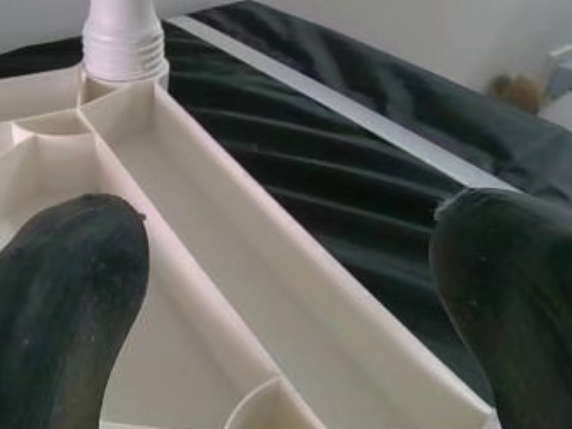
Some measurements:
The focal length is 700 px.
Q: Would you say pixel 204,376 or pixel 120,19 is farther from the camera?
A: pixel 120,19
